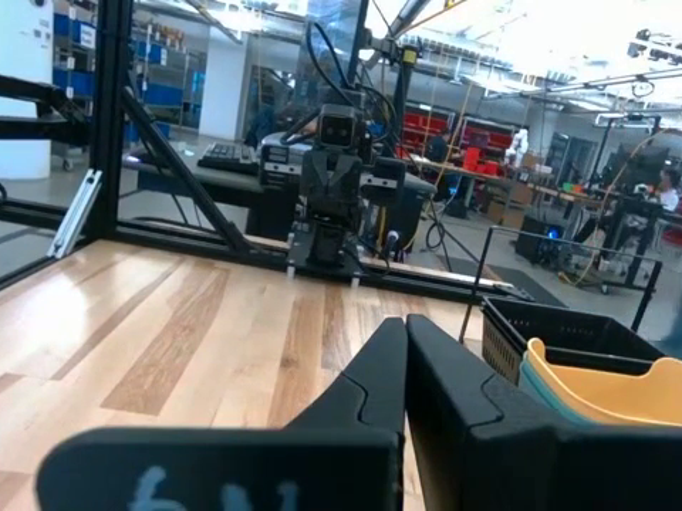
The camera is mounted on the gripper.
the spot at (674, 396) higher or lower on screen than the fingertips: lower
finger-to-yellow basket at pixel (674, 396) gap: 37.0 cm
